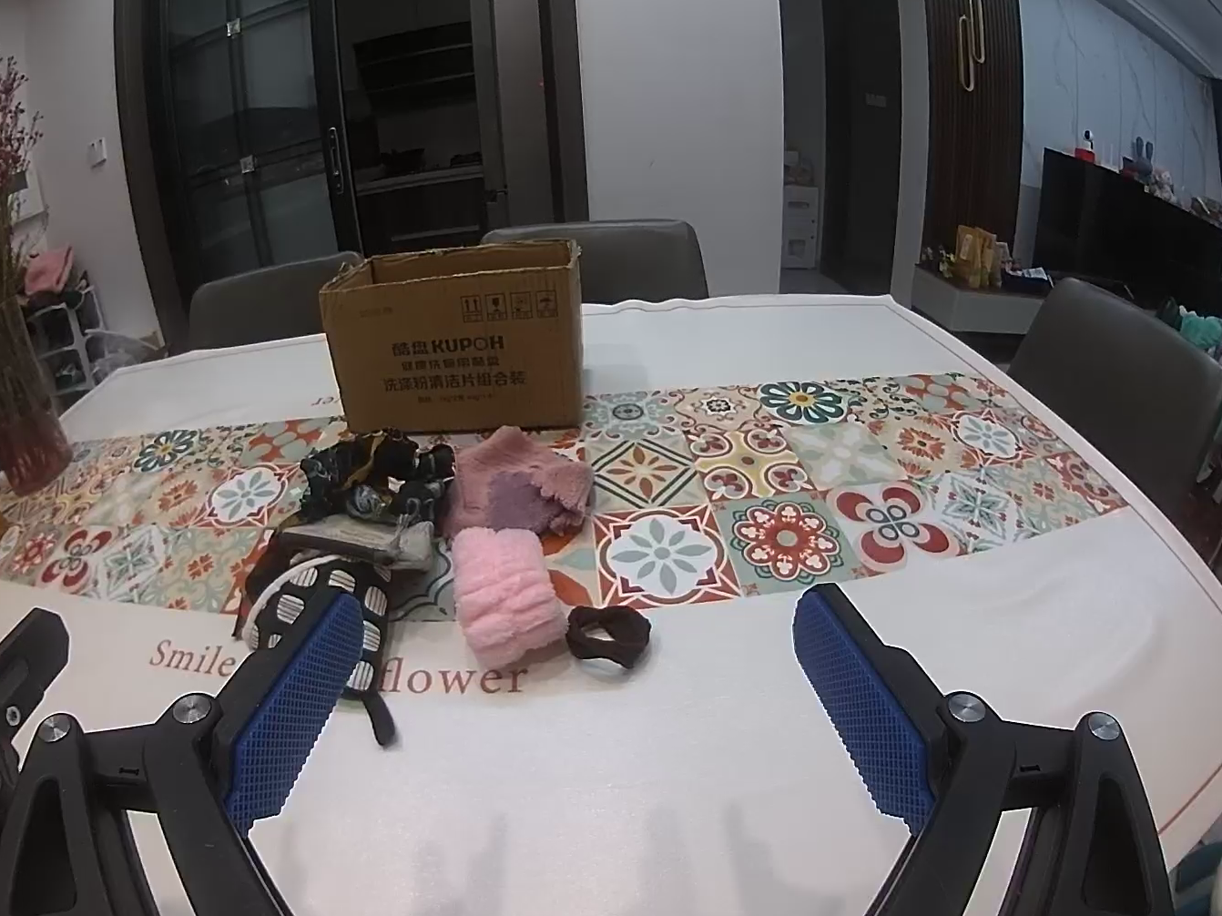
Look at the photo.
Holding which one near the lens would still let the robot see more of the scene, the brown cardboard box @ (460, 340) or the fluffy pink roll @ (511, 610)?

the fluffy pink roll

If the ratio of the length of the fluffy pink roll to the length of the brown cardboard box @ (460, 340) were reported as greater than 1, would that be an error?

yes

